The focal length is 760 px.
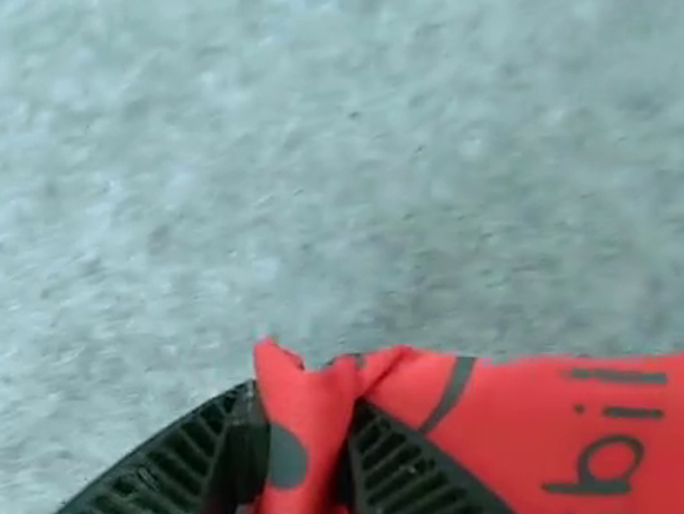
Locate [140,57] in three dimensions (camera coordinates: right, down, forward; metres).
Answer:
(-0.046, -0.046, 0.173)

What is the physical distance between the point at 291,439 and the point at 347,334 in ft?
0.190

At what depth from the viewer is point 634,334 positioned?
0.189 meters

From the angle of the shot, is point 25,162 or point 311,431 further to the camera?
point 25,162

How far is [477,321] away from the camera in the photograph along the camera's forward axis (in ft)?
0.606

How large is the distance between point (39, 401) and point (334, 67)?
10.4 cm

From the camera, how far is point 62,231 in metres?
0.173

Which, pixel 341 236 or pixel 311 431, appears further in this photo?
pixel 341 236

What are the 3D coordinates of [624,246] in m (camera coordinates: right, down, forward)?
(0.069, -0.003, 0.188)

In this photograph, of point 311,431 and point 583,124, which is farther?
point 583,124

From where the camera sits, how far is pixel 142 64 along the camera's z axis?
6.81 inches

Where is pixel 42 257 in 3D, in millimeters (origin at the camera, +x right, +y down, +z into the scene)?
(-69, 0, 173)

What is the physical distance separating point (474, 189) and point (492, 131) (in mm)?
15

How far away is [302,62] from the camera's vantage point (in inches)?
6.97

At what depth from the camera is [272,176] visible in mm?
178

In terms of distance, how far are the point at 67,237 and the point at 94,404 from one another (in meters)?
0.039

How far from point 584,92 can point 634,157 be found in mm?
20

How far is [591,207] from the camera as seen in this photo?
0.187 m

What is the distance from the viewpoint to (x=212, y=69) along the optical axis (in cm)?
17.5

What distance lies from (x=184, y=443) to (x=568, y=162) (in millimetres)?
118

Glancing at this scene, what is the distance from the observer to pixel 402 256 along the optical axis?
0.182 m
